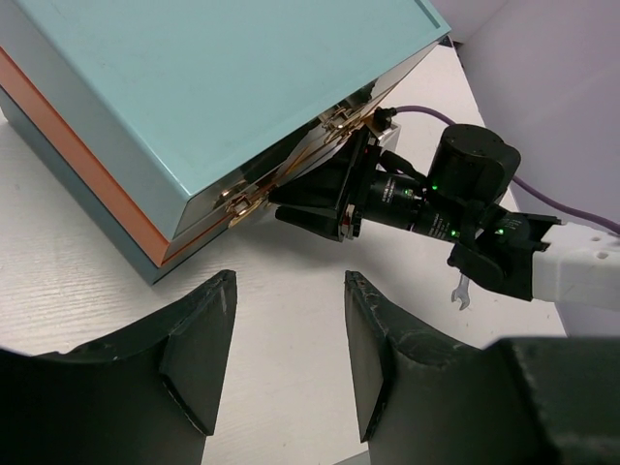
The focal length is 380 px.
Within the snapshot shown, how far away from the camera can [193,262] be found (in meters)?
0.426

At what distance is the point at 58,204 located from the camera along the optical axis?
386 mm

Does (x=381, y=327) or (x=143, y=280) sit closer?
(x=381, y=327)

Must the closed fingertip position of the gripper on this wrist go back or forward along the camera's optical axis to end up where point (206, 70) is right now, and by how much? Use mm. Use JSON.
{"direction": "forward", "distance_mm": 81}

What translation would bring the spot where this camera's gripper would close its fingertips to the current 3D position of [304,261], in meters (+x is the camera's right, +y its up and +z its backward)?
(0.008, -0.015, -0.338)

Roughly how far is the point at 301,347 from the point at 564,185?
1.957 ft

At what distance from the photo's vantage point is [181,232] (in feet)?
0.848

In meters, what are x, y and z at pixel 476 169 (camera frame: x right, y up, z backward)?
(0.154, 0.060, -0.337)

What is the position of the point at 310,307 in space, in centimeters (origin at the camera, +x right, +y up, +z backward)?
(1.0, -8.8, -47.0)

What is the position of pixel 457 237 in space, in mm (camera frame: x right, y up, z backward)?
(158, -2, -387)

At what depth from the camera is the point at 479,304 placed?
595 mm

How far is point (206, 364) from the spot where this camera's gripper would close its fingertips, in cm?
5.2

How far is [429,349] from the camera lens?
0.234ft

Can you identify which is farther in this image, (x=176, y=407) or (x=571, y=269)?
(x=571, y=269)

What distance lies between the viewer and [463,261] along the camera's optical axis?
0.371m

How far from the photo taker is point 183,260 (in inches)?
15.74

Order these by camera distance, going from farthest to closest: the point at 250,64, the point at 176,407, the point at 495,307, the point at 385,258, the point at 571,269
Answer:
the point at 495,307 > the point at 385,258 > the point at 571,269 > the point at 250,64 > the point at 176,407

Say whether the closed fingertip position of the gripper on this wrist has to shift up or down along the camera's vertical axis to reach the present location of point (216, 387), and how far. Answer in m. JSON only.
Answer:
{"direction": "down", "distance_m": 0.031}

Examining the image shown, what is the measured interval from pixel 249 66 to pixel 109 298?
27.0 centimetres

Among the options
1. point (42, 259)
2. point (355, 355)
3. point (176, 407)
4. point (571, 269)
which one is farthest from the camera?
point (42, 259)

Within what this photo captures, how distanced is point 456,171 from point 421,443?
32.3cm

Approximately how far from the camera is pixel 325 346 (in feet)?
1.516

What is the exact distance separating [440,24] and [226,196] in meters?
0.274

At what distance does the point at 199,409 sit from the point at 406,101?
68.8 cm

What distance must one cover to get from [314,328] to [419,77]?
21.19 inches

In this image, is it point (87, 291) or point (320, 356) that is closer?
point (87, 291)

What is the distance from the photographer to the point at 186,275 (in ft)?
1.374
